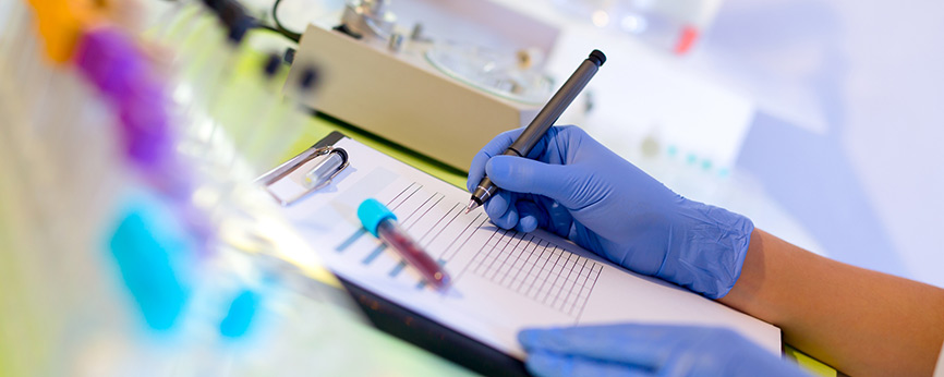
### Could you tell me the width of the black pen?
1.1 cm.

### Compute the real length of the black pen.
14.0 cm.

### what length is the test tube at x=400, y=242
6.7 cm.

